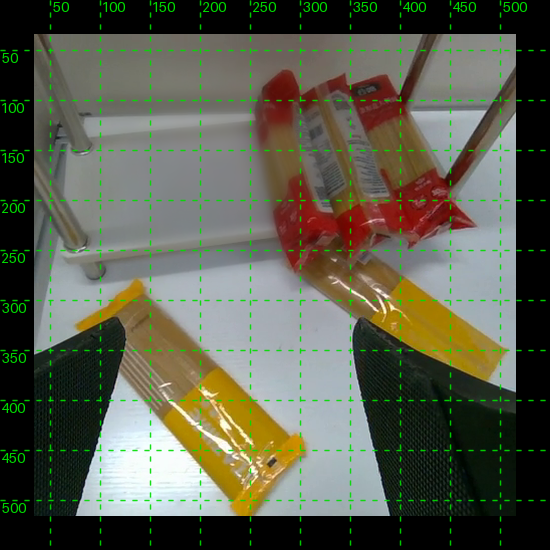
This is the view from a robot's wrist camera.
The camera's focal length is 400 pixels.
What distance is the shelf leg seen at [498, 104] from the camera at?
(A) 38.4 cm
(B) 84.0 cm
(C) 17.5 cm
(A)
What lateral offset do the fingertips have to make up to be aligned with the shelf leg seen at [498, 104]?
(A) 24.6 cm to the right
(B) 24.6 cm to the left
(A)
